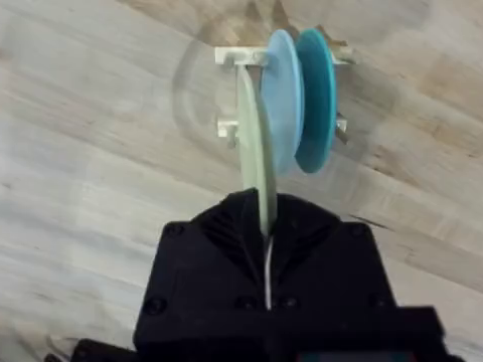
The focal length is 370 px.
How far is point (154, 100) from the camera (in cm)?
35.4
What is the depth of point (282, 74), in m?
0.281
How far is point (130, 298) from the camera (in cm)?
43.6
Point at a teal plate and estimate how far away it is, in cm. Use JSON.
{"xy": [318, 101], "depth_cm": 26.1}
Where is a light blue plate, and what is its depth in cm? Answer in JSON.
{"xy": [283, 96], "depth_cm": 27.9}
